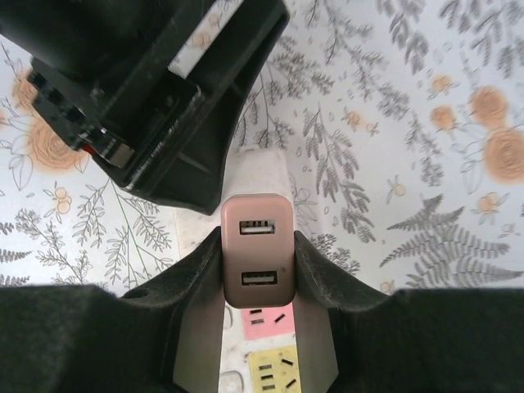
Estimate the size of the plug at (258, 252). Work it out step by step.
Physical span: about 4.0 cm
Endpoints: (256, 195), (260, 307)
Span in the image = sqrt((260 - 256)^2 + (307 - 195)^2) = 112 px
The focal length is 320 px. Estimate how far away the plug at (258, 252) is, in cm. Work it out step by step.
Depth = focal length * physical span / span in the image = 320 * 4.0 / 112 = 11.4 cm
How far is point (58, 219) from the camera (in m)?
0.23
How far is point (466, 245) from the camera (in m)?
0.24
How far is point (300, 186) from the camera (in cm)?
24.1
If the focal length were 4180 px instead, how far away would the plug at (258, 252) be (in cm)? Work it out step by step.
Depth = focal length * physical span / span in the image = 4180 * 4.0 / 112 = 149.3 cm
